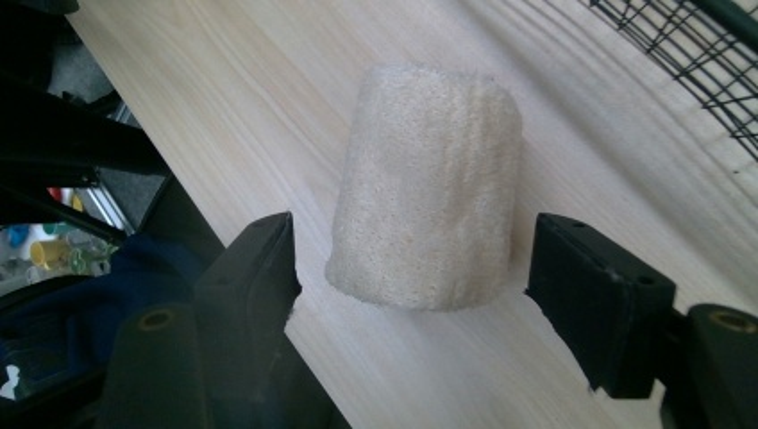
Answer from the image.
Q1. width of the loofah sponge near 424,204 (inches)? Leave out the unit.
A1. 2.3

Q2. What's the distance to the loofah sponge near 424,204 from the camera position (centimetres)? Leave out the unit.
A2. 12.0

